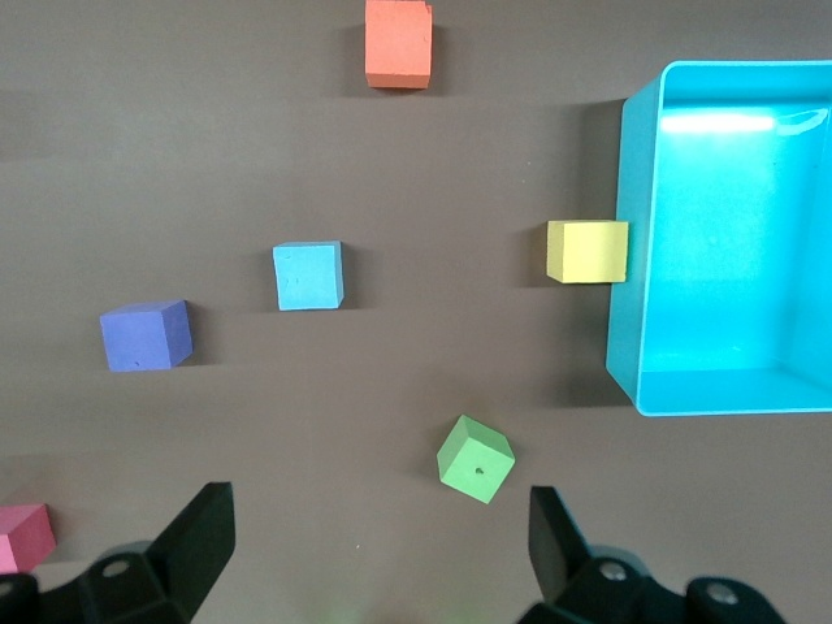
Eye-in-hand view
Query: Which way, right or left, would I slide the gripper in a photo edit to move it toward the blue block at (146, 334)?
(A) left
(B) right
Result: (A)
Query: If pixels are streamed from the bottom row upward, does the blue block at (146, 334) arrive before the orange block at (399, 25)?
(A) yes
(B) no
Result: (A)
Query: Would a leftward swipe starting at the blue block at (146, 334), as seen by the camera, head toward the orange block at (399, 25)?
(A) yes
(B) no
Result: (B)
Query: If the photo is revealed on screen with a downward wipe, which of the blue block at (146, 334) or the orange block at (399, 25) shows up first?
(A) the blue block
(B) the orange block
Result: (B)
